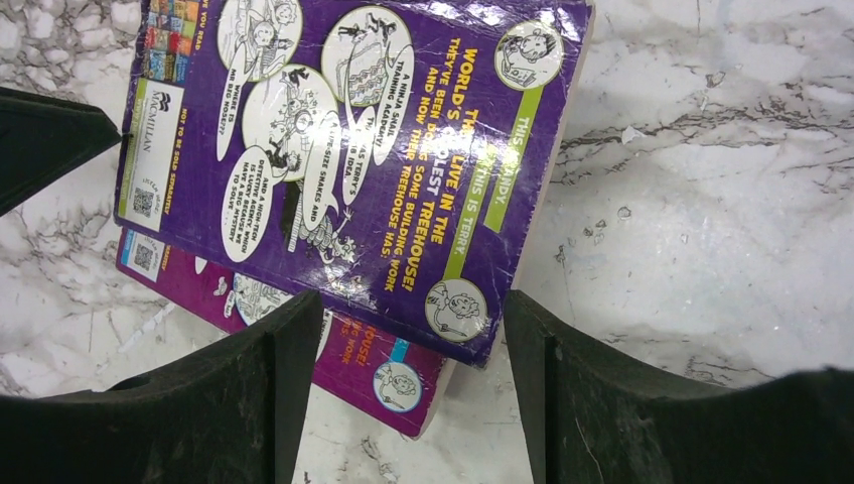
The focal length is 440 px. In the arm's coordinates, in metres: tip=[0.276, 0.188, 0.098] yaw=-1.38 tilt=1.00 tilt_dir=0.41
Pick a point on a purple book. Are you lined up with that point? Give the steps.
Purple book: pixel (342, 125)
Spot straight below the gripper: (423, 297)
Offset right in the picture ≈ -0.031 m
Offset up in the picture ≈ 0.066 m
Picture right, in the arm's axes = (cos(yaw), sin(yaw)) = (cos(-1.38), sin(-1.38)) = (0.190, -0.982)
Picture up, in the arm's axes = (-sin(yaw), cos(yaw)) = (0.982, 0.190)
Move = offset right × picture right + offset up × picture up = -0.031 × (0.190, -0.982) + 0.066 × (0.982, 0.190) = (0.059, 0.043) m
New position = tip + move = (0.276, 0.188) + (0.059, 0.043) = (0.335, 0.231) m
Length of the move = √(0.059² + 0.043²) = 0.073 m
Lined up (within 0.02 m)? 0.073 ≥ 0.02, so no
